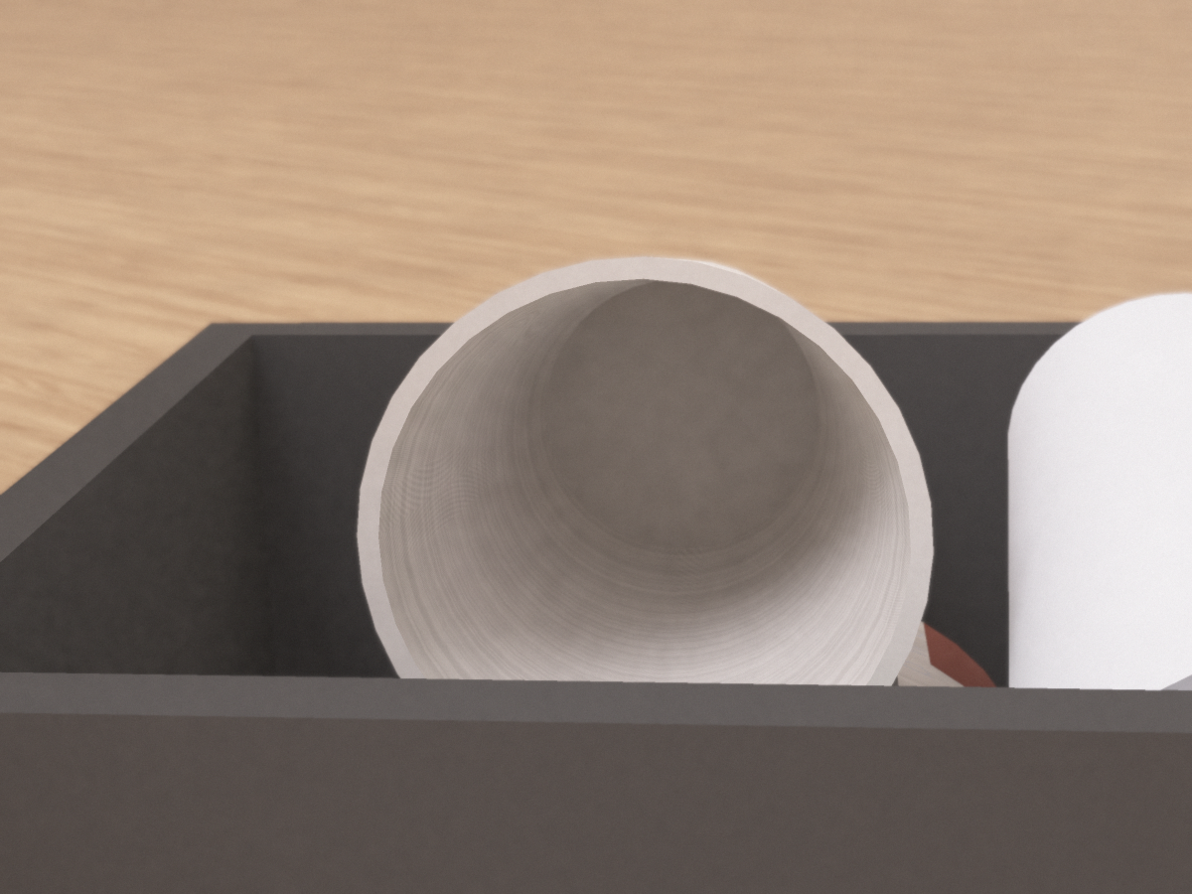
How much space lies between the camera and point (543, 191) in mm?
1342

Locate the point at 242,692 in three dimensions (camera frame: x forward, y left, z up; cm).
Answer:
(23.5, 4.1, -2.8)

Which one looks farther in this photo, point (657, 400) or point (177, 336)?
point (177, 336)

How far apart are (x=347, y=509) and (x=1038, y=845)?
22.3 centimetres

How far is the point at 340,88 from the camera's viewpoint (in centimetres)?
197.0

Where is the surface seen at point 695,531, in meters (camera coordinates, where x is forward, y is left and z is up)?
(0.373, -0.018, -0.015)

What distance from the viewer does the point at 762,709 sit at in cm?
22.7

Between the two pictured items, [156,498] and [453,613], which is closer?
[453,613]

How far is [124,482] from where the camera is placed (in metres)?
0.334

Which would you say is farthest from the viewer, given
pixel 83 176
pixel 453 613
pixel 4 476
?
pixel 83 176

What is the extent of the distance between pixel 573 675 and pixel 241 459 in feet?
0.378

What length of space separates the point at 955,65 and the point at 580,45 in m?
0.495

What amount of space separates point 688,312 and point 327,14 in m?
2.662

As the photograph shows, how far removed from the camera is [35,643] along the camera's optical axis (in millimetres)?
294

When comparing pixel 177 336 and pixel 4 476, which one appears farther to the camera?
pixel 177 336

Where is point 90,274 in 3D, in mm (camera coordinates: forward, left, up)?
(1102, 273, 93)

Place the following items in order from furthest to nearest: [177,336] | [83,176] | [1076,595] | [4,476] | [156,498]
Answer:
1. [83,176]
2. [177,336]
3. [4,476]
4. [156,498]
5. [1076,595]

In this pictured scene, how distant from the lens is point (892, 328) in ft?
1.332

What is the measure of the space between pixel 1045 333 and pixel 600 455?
0.094m

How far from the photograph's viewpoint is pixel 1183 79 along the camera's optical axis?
6.188ft

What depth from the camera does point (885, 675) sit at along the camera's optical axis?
280mm

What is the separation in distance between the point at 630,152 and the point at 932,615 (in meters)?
1.120

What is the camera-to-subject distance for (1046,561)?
0.289 metres
